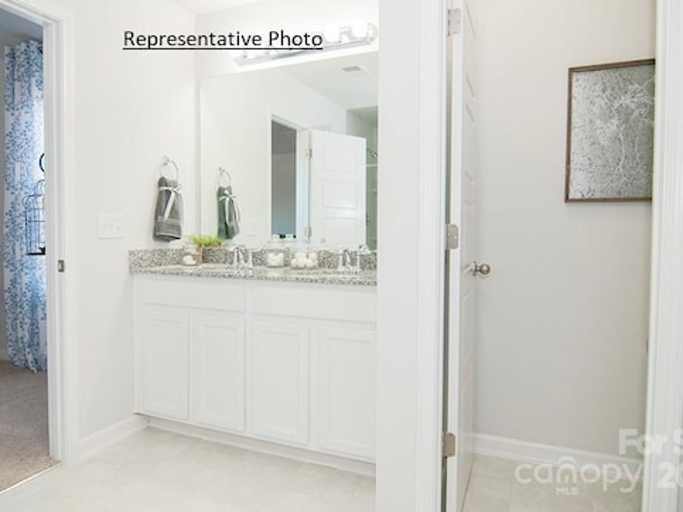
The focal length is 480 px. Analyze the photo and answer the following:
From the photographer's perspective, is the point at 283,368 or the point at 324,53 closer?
the point at 283,368

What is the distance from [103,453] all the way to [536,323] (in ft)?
7.35

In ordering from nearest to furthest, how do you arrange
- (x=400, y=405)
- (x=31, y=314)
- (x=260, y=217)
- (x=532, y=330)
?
(x=400, y=405)
(x=532, y=330)
(x=260, y=217)
(x=31, y=314)

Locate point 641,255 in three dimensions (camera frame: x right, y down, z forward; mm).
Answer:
(1347, -3, 2259)

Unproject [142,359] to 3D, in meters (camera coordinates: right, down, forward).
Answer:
(-1.11, 0.58, 2.62)

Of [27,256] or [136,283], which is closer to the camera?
[136,283]

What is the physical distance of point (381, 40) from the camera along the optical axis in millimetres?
1418

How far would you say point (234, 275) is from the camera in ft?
7.82

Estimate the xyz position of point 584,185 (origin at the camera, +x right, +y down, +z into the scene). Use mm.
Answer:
(1125, -325, 2312)

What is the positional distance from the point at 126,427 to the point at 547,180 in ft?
8.28

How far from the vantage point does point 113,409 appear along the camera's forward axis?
8.14 ft

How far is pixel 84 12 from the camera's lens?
7.51ft

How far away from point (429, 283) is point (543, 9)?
5.57 feet

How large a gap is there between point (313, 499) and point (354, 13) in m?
2.50

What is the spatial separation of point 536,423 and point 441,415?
3.73 ft

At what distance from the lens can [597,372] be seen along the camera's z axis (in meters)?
2.33

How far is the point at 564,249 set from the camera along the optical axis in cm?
236

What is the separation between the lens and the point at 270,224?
2951 mm

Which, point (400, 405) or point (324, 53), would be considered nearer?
point (400, 405)

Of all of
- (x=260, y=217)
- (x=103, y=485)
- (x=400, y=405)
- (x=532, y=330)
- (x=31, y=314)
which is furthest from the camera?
(x=31, y=314)

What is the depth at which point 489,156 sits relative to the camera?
2.44 metres

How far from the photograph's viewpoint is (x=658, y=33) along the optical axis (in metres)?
1.21

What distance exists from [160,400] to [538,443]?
1.96 metres
